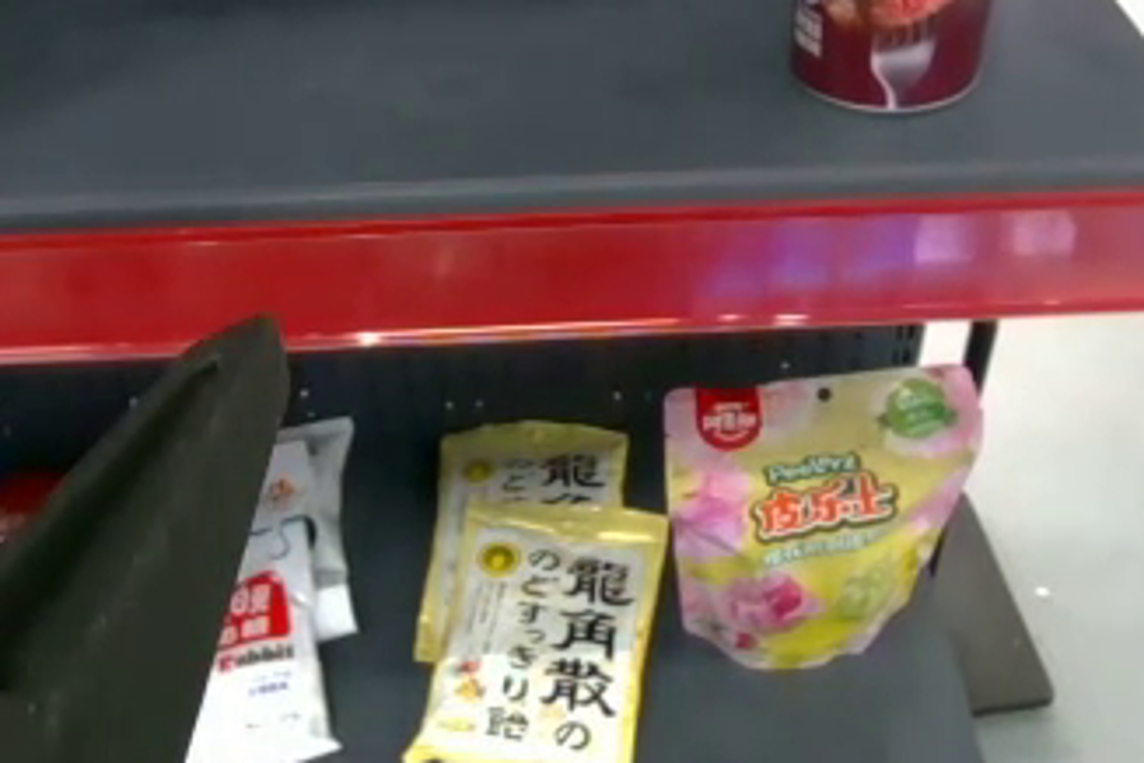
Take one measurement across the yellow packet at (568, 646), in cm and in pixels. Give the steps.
Physical size ≈ 12.2 cm
Opposite edges: (454, 630), (645, 658)
Apparent size = sqrt((645 - 454)^2 + (658 - 630)^2) = 193 px
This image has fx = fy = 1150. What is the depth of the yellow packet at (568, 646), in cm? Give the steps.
Depth = focal length * physical size / apparent size = 1150 * 12.2 / 193 = 72.7 cm
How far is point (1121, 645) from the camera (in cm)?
139.4
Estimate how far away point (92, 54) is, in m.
0.431
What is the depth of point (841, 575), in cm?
70.0
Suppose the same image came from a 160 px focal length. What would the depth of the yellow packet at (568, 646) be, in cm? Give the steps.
Depth = focal length * physical size / apparent size = 160 * 12.2 / 193 = 10.1 cm
